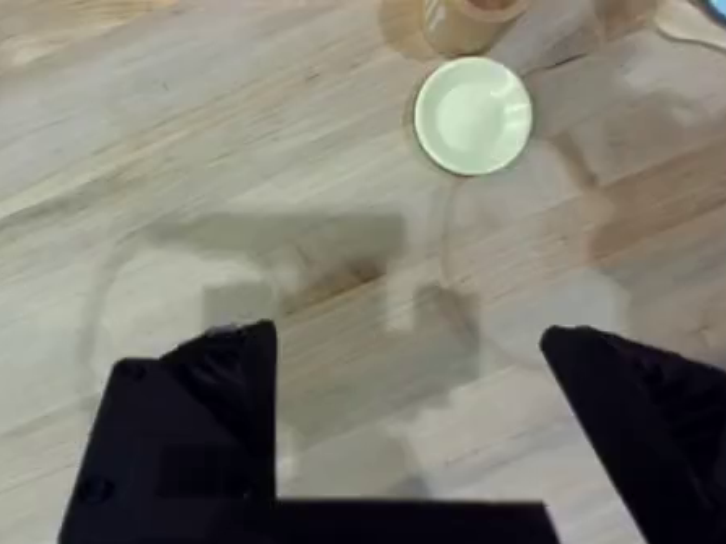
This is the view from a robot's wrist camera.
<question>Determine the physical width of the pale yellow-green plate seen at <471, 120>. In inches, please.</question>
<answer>I'd put it at 3.1 inches.</answer>
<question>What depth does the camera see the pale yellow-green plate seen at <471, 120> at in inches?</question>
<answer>15.9 inches.</answer>
